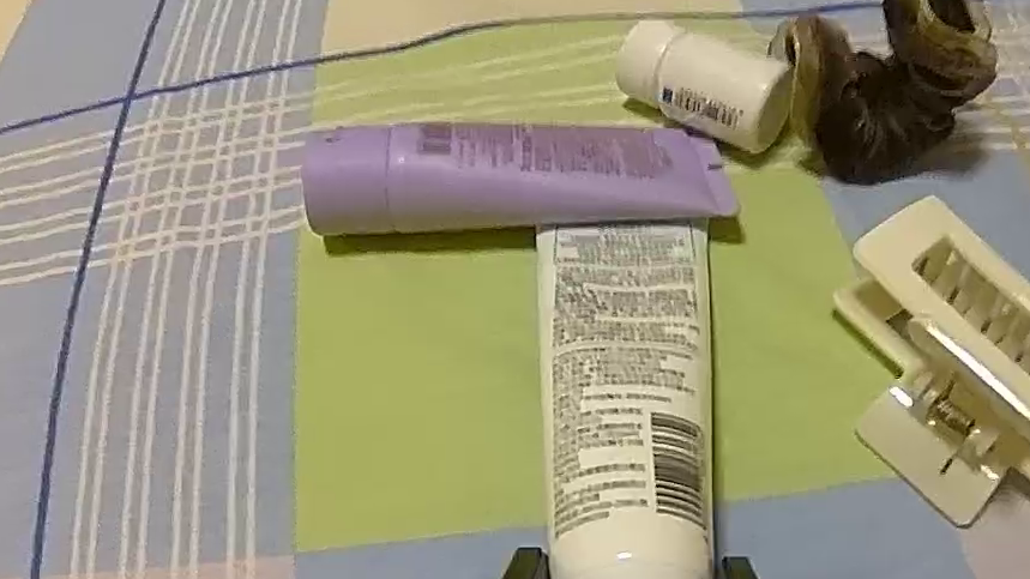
- which way does the purple tube at pixel (404, 178) move in the image to get to the white tube at pixel (625, 291), up or down?
- down
- Please say which way the small white bottle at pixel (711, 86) must be moved horizontally for it to be centred in this photo.
- left
- quick one: does the small white bottle move right or left to get to the purple tube at pixel (404, 178)?
- left
- Does the white tube at pixel (625, 291) appear to the left or to the right of the purple tube at pixel (404, 178) in the frame?
- right
- Moving the purple tube at pixel (404, 178) toward the small white bottle: up or down, as seen in the picture?
- up
